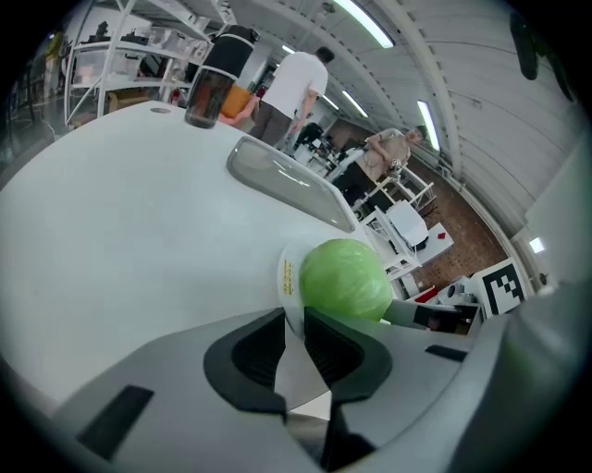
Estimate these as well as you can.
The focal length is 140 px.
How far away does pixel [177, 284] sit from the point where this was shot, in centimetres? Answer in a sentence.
The distance between the lens and pixel [177, 284] is 8.9cm.
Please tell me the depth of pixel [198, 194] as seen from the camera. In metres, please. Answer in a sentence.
In camera coordinates, pixel [198, 194] has a depth of 0.150m.
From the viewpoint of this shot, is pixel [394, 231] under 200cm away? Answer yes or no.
yes
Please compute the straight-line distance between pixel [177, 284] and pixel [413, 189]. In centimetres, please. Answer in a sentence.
Between pixel [177, 284] and pixel [413, 189], the distance is 450.3cm.
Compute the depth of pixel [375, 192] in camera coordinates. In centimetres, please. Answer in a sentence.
Seen from the camera, pixel [375, 192] lies at a depth of 328.3cm.
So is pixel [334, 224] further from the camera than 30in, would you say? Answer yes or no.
no
